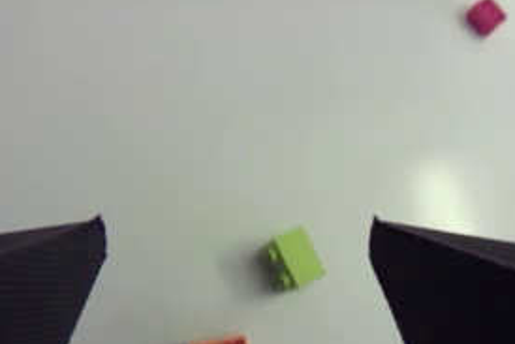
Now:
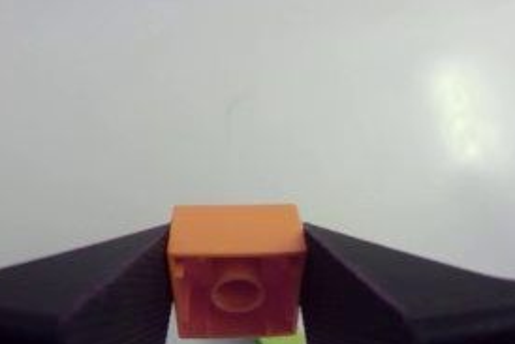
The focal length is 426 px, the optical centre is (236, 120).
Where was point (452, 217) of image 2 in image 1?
[439, 206]
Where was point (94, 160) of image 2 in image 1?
[156, 103]
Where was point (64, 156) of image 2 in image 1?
[130, 96]
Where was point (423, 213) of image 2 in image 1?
[417, 198]
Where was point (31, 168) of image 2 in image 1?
[97, 99]
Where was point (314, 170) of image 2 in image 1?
[333, 145]
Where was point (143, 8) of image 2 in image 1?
[213, 3]
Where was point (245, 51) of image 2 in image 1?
[289, 50]
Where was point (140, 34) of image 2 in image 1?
[208, 20]
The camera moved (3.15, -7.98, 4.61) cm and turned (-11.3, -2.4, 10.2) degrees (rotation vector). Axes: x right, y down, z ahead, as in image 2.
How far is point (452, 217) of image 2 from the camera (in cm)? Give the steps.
In image 1: (439, 206)
Lens distortion: too large to triangulate
Depth ≈ 23.2 cm
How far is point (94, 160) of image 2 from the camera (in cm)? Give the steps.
In image 1: (156, 103)
Lens distortion: small
With the camera's turn undone = (156, 103) rotated by (11.3, 2.4, -10.2) degrees = (163, 31)
Shift in y = 31 − 160 = -129 px
Pixels from centre = 31 − 120 = -89 px
Depth = (focal length × move down − pixels from centre × move ahead) ÷ shift = (426 × (-7.98) − (-89) × 4.61) ÷ (-129) = (-3399.48 − (-410.29)) ÷ (-129) = -2989.19 ÷ (-129) = 23.2 cm
